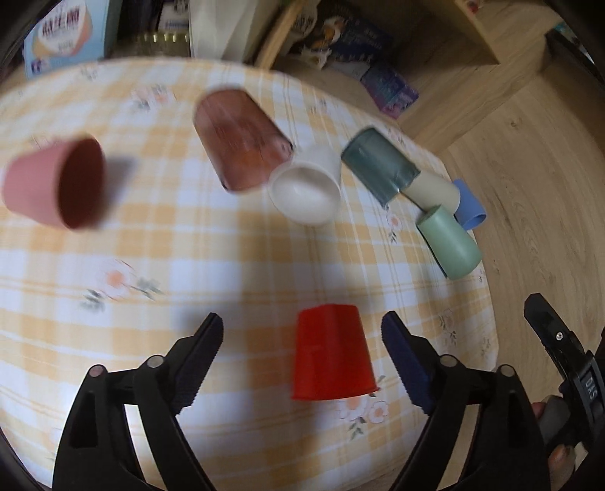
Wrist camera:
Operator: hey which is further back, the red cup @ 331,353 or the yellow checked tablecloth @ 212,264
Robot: the yellow checked tablecloth
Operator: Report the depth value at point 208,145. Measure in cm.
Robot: 18.6 centimetres
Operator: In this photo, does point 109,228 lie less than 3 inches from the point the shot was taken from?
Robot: no
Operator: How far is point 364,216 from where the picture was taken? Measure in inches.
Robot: 10.9 inches
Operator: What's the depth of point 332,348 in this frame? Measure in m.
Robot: 0.139 metres
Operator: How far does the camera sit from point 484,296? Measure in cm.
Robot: 39.1 centimetres
